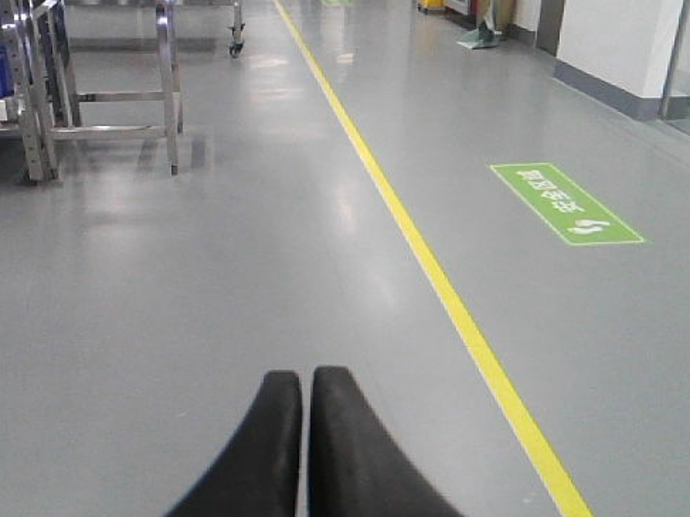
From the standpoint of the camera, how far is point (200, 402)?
1.529 metres

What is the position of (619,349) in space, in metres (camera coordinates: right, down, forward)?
(0.680, 0.224, 1.793)

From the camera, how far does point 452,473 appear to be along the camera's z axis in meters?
1.380

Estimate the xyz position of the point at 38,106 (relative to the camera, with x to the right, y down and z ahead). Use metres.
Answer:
(-1.133, -0.562, 2.543)

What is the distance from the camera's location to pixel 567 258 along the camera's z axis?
7.302 feet

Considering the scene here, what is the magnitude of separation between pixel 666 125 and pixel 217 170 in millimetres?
2255

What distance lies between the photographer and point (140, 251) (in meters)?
2.168

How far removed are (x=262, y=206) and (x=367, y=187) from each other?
43.7 centimetres

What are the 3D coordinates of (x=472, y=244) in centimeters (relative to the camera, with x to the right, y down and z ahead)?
(41.3, -4.7, 229.6)

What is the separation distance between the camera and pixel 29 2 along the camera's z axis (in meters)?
2.401

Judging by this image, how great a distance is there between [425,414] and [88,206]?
152.2cm

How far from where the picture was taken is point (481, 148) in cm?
317.5

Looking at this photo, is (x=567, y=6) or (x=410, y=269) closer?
(x=410, y=269)

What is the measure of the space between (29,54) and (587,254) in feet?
6.665

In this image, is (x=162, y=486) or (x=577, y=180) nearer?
(x=162, y=486)

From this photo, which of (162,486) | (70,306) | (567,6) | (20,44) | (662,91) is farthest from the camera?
(567,6)

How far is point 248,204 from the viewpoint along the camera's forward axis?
252.2 centimetres

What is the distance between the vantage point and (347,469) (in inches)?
3.36

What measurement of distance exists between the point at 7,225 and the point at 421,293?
1.386m

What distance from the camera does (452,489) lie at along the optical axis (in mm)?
1346

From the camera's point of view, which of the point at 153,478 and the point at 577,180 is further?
the point at 577,180

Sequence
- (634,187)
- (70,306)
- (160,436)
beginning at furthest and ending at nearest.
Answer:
(634,187), (70,306), (160,436)

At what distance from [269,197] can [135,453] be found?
1354 mm
